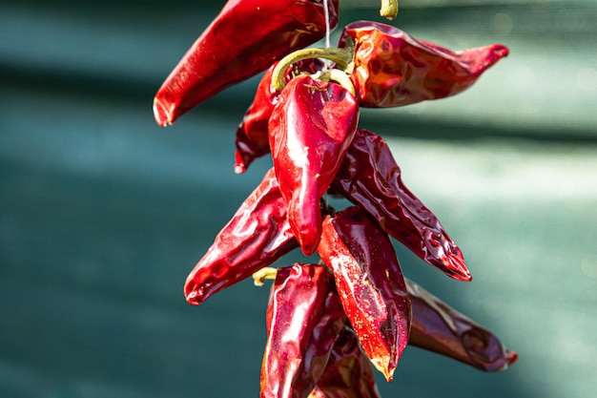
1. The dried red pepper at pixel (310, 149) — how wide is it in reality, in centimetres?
3.5 centimetres
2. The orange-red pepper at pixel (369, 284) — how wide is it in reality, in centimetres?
3.3 centimetres
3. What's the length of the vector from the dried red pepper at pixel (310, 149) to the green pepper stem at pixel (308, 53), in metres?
0.059 metres
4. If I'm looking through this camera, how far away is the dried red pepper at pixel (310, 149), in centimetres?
44.4 centimetres
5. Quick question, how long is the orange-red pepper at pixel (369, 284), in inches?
3.4 inches
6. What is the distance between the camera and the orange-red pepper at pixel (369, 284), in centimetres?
47.5 centimetres
